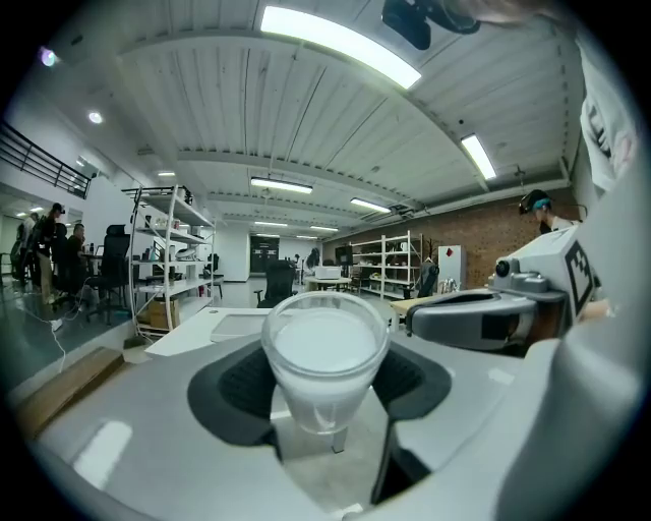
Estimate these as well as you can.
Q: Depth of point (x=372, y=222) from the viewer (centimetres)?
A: Estimated at 397 centimetres.
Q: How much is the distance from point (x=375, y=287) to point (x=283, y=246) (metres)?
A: It comes to 3.12 metres.
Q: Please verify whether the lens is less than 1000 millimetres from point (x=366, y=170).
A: no
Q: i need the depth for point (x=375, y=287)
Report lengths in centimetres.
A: Estimated at 398 centimetres.
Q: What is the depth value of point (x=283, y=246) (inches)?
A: About 194 inches from the camera.
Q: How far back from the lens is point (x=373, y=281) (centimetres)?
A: Point (x=373, y=281) sits about 402 centimetres away.
